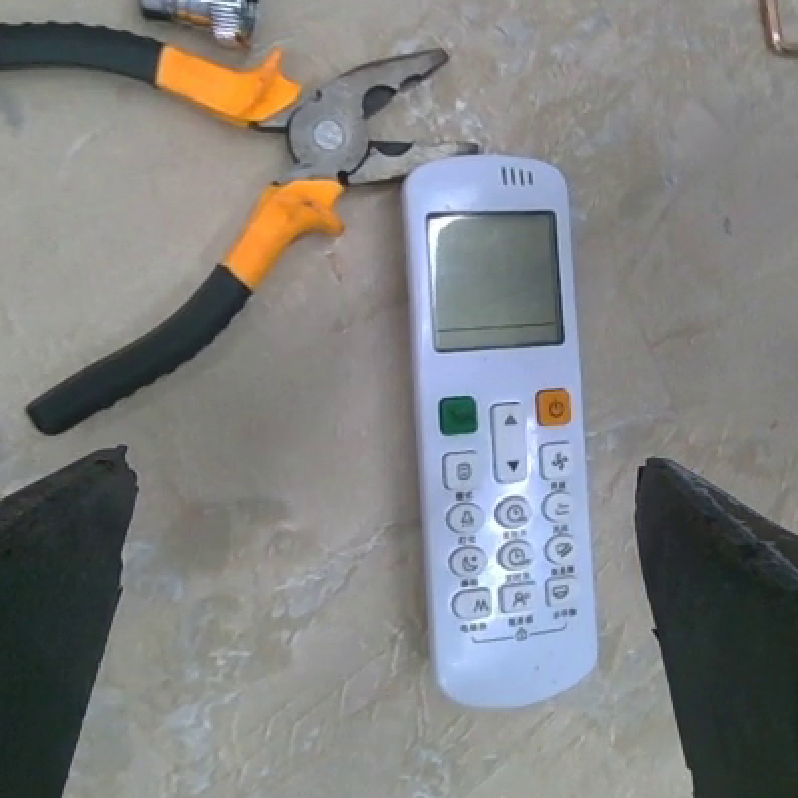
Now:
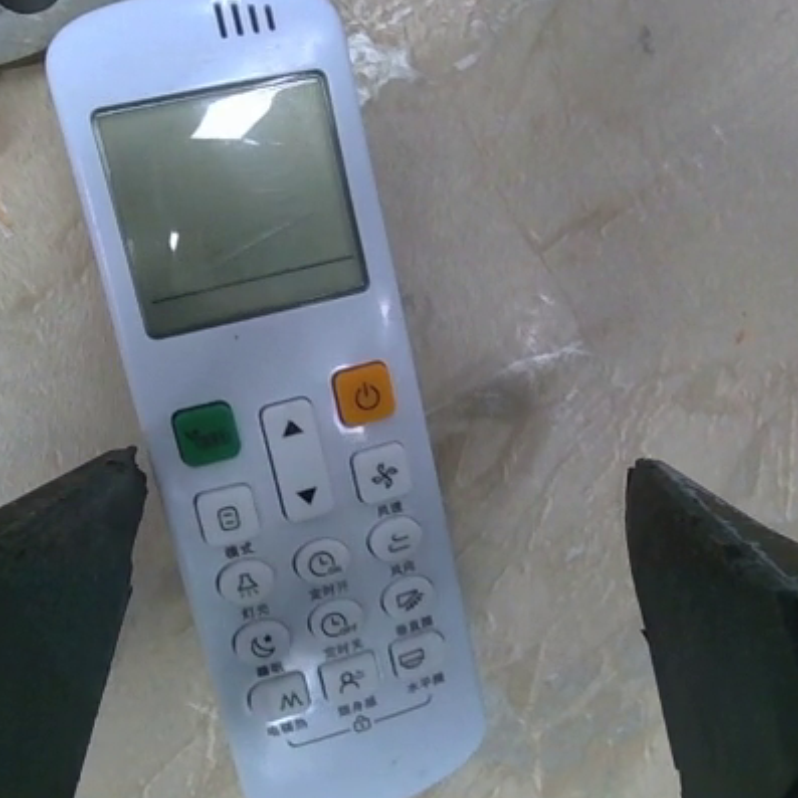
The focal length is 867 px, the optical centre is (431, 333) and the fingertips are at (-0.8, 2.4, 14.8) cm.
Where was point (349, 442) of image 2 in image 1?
[541, 436]
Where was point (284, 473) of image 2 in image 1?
[501, 448]
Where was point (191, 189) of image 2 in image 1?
[473, 267]
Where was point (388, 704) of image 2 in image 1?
[540, 624]
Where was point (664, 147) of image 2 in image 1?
[733, 293]
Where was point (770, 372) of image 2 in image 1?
[792, 453]
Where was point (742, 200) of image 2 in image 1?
[780, 334]
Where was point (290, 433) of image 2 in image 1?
[508, 423]
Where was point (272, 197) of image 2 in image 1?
[516, 280]
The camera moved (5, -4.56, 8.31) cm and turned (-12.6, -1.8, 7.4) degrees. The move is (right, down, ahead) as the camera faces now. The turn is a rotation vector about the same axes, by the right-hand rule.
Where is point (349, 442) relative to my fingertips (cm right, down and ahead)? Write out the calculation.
In image 1: (541, 436)
Lens distortion: small
With the camera's turn undone = (541, 436) rotated by (12.6, 1.8, -7.4) degrees = (569, 228)
Disparity in x = 569 - 349 = 220 px
Pixels from centre = 569 - 431 = 138 px
Depth = (focal length * move right - pixels from centre * move ahead) / disparity = (867 * 5 - 138 * 8.31) / 220 = (4335 - 1146.78) / 220 = 3188.22 / 220 = 14.5 cm
Right of the camera = (x - centre x) * depth / focal length = (349 - 431) * 14.5 / 867 = -1.4 cm
Down from the camera = (y - centre y) * depth / focal length = (442 - 333) * 14.5 / 867 = 1.8 cm
Offset = (right, down, depth) - fingertips = (-1.4, 1.8, 14.5) - (-0.8, 2.4, 14.8) = (-0.6, -0.6, -0.3) cm
Would the fingertips close on that exact spot? yes
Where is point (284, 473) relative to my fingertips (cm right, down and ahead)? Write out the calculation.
In image 1: (501, 448)
Lens distortion: small
With the camera's turn undone = (501, 448) rotated by (12.6, 1.8, -7.4) degrees = (530, 245)
Disparity in x = 530 - 284 = 246 px
Pixels from centre = 530 - 431 = 99 px
Depth = (focal length * move right - pixels from centre * move ahead) / disparity = (867 * 5 - 99 * 8.31) / 246 = (4335 - 822.69) / 246 = 3512.31 / 246 = 14.3 cm
Right of the camera = (x - centre x) * depth / focal length = (284 - 431) * 14.3 / 867 = -2.4 cm
Down from the camera = (y - centre y) * depth / focal length = (473 - 333) * 14.3 / 867 = 2.3 cm
Offset = (right, down, depth) - fingertips = (-2.4, 2.3, 14.3) - (-0.8, 2.4, 14.8) = (-1.6, -0.1, -0.5) cm
Would the fingertips close on that exact spot? yes
